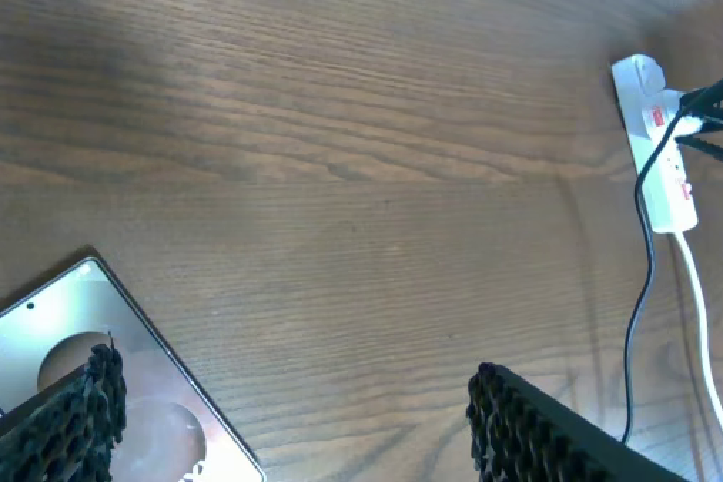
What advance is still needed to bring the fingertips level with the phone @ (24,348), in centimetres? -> 10.5 cm
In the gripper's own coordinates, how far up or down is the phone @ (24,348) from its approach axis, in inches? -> 3.2 in down
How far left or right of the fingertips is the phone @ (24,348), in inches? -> 5.4 in left
